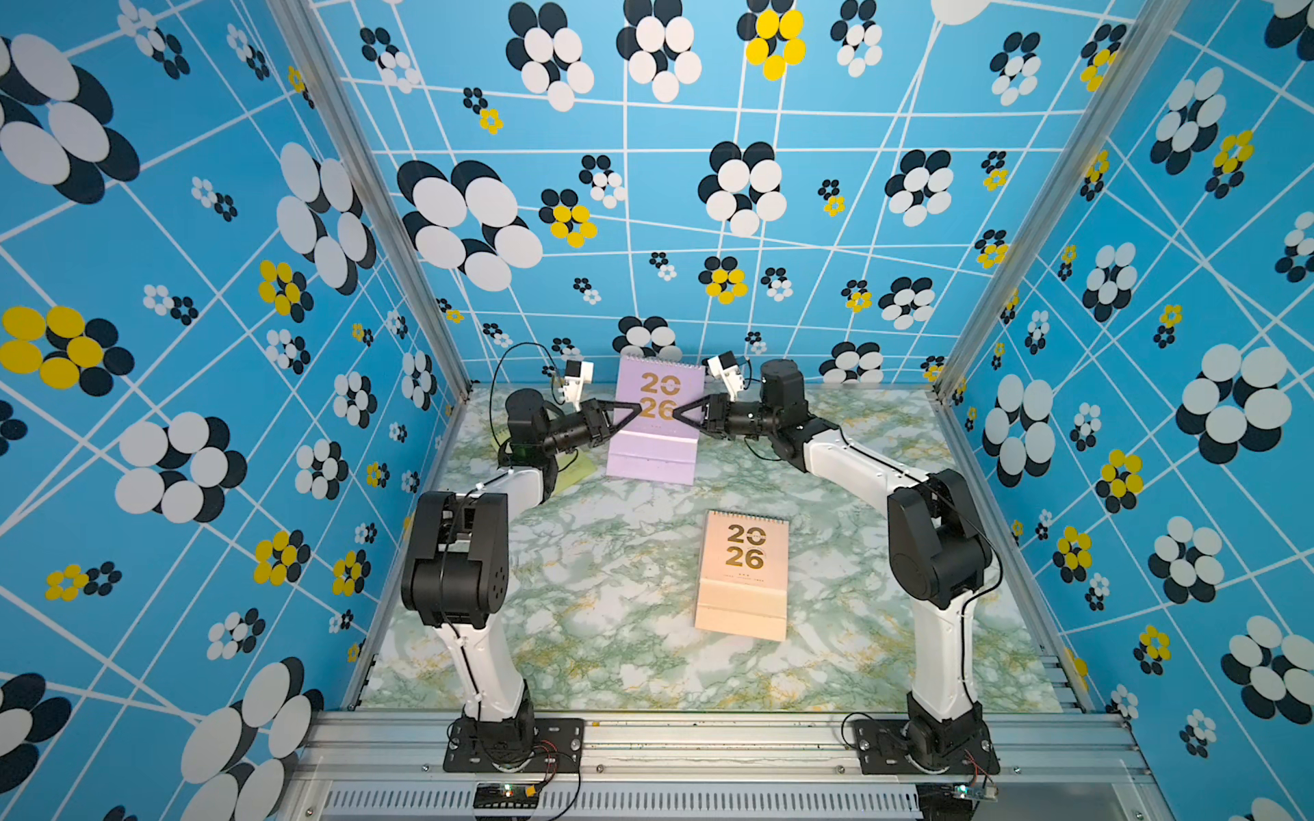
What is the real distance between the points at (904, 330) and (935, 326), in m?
0.066
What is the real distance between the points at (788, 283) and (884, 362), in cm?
34.2
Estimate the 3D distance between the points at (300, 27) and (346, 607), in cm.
87.1
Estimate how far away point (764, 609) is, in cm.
85.0
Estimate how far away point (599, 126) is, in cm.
83.6
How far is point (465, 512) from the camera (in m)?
0.564
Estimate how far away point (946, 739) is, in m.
0.639
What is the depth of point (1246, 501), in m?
0.605
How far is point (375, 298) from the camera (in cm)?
92.8
